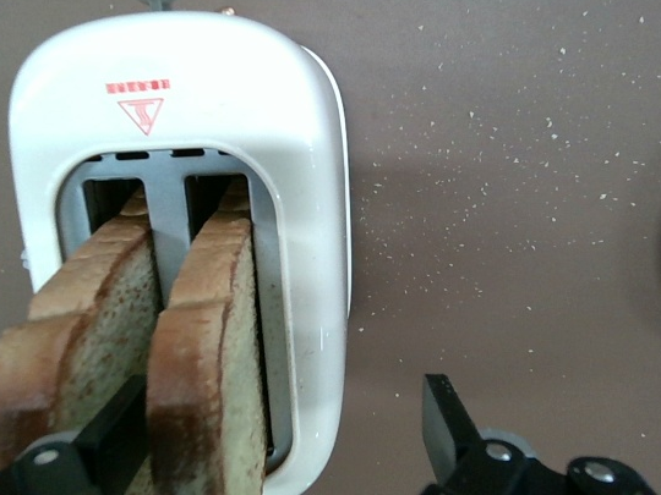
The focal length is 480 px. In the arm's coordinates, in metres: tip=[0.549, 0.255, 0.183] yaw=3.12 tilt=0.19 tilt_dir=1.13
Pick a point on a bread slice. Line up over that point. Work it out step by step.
Bread slice: at (59, 366)
Where the gripper would land: (299, 342)
Gap right in the image ≈ -0.059 m
Gap up in the image ≈ 0.029 m, after correcting for the viewing angle (in raw pixels, the point is below the landing spot)
Image right, in the arm's axes = (cos(yaw), sin(yaw)) = (cos(3.12), sin(3.12)) = (-1.000, 0.022)
Image up, in the arm's axes = (-sin(yaw), cos(yaw)) = (-0.022, -1.000)
Move = gap right × image right + gap up × image up = -0.059 × (-1.000, 0.022) + 0.029 × (-0.022, -1.000) = (0.058, -0.030) m
Target = tip + move = (0.549, 0.255) + (0.058, -0.030) = (0.607, 0.225) m
Length of the move = √(0.058² + (-0.030)²) = 0.065 m
Lined up to begin with (within 0.02 m)? 0.065 ≥ 0.02, so no
